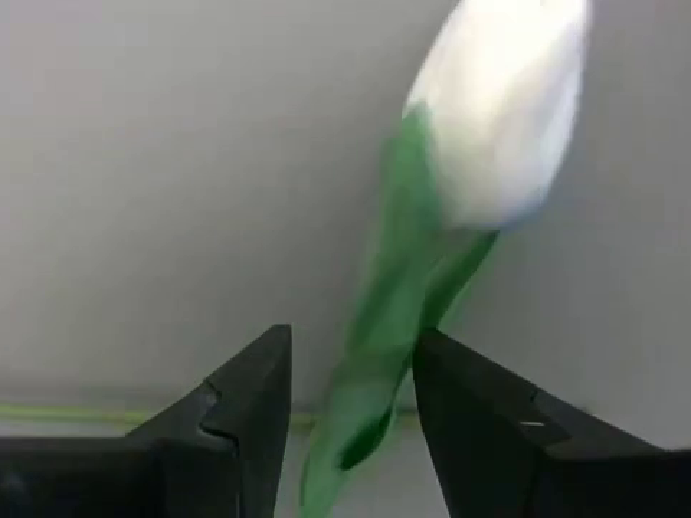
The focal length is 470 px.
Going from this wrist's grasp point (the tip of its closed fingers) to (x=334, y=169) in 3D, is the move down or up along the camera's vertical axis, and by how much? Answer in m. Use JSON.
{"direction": "up", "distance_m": 0.039}

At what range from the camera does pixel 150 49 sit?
9.4 cm

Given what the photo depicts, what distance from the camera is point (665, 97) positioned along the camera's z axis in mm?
105

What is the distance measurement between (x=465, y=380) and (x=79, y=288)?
91 mm

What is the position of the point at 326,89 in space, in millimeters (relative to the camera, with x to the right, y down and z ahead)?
(-4, -36, 99)

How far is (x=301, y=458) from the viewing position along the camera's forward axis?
0.126m

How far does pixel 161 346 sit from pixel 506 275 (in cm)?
8.7

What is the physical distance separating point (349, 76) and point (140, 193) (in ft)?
0.174

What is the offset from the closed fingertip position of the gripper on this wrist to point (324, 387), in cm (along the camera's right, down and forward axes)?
(-0.8, 1.4, 1.1)

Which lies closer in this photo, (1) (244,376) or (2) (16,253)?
(1) (244,376)

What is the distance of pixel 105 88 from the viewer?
0.314 feet

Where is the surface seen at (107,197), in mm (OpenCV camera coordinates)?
(-55, -14, 103)

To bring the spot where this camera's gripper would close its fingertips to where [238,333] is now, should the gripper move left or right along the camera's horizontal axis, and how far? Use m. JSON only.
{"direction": "left", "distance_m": 0.029}

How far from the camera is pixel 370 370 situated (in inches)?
4.35

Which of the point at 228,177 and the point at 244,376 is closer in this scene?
the point at 244,376

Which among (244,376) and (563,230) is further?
(563,230)

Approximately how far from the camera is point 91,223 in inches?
4.11

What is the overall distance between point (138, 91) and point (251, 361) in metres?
0.062

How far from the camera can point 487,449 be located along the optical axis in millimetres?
72

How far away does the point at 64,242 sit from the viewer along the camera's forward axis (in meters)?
0.105

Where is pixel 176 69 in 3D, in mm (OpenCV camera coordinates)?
(-36, -40, 96)

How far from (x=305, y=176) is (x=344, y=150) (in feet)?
0.034

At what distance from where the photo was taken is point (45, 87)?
9.5 cm

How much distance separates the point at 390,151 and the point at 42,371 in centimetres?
10.4

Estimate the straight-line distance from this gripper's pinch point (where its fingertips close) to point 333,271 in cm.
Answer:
1.7
